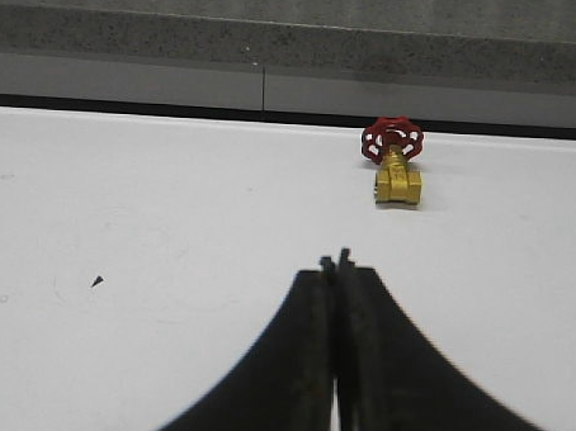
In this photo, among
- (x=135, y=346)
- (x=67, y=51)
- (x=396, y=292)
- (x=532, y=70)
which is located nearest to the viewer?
(x=135, y=346)

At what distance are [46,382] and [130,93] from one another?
0.321 meters

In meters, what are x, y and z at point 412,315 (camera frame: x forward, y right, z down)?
(0.387, 0.077, 0.061)

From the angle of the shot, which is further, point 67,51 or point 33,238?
point 67,51

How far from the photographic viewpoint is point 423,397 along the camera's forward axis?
0.077m

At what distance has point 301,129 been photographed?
1.908 ft

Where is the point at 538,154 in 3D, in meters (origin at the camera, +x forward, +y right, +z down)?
(0.560, 0.232, -0.056)

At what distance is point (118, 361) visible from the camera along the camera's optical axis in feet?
1.159

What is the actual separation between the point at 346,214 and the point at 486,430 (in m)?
0.405

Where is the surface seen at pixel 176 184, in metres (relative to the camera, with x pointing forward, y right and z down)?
(0.499, -0.087, -0.025)

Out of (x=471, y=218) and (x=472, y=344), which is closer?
(x=472, y=344)

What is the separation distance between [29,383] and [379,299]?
0.285 metres

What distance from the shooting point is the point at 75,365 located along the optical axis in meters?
0.350

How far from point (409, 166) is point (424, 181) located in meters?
0.027

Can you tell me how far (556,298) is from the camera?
40.2cm

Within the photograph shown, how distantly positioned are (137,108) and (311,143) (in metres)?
0.173

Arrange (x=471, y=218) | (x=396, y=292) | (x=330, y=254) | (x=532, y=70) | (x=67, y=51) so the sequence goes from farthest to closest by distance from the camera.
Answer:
(x=67, y=51)
(x=532, y=70)
(x=471, y=218)
(x=330, y=254)
(x=396, y=292)

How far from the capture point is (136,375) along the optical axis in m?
0.346

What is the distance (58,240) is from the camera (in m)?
0.438

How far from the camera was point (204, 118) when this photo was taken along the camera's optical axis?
1.998 feet

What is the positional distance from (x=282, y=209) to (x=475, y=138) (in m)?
0.221

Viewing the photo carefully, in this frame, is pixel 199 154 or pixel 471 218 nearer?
pixel 471 218

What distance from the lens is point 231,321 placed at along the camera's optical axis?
1.243ft
